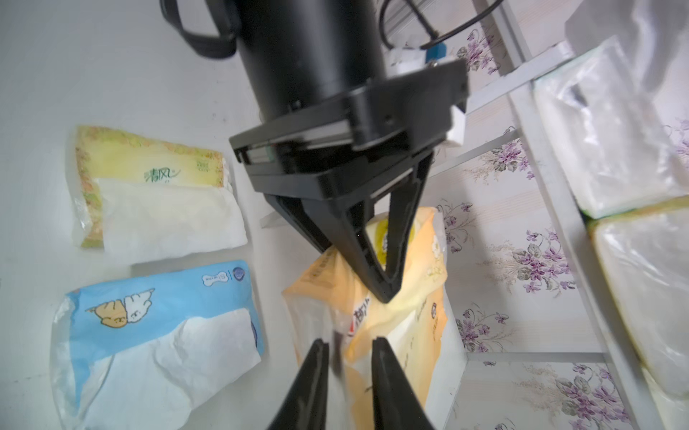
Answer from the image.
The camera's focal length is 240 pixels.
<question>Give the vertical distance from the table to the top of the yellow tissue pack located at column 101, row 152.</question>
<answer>40 millimeters</answer>
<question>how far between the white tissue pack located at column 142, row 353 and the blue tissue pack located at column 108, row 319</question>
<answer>35 millimeters</answer>
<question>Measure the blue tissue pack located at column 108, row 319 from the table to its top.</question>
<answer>64 millimeters</answer>
